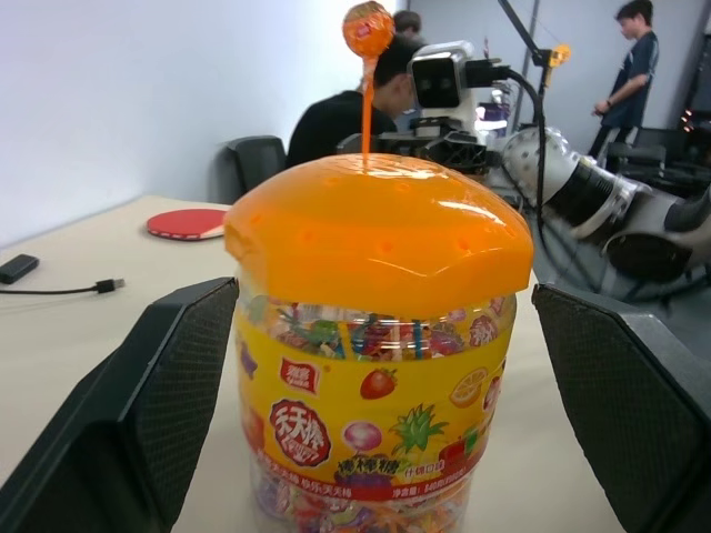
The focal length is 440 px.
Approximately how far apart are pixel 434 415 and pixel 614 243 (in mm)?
322

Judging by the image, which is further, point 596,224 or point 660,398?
point 596,224

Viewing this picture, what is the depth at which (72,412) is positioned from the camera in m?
0.06

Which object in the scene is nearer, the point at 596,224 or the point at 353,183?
the point at 353,183

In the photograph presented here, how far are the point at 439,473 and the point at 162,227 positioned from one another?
626mm

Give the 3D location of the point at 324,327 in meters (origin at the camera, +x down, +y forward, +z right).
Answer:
(0.019, 0.144, -0.010)

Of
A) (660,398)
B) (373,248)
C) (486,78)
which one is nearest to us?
(660,398)

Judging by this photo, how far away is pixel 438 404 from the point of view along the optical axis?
5.98 inches

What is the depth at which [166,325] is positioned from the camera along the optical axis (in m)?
0.07

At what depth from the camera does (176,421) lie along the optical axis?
6.7cm

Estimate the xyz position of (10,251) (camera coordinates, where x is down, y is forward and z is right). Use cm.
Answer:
(-2.4, 59.4, -47.4)

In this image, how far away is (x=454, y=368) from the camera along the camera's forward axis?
0.15 m

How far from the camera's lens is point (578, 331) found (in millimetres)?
83

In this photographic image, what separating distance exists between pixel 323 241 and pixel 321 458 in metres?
0.08

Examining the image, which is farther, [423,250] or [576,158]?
[576,158]

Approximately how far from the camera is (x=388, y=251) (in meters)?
0.14

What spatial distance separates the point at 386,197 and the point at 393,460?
0.309ft

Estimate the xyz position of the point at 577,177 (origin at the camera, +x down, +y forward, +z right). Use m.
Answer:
(-0.080, 0.378, 0.193)

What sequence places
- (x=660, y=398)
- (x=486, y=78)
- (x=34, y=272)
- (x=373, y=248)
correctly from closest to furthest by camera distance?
(x=660, y=398) < (x=373, y=248) < (x=486, y=78) < (x=34, y=272)

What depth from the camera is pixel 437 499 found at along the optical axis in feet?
0.58

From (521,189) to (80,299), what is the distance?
46.0 cm

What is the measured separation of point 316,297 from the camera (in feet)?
0.46

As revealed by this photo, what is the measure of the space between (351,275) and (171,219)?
2.162ft
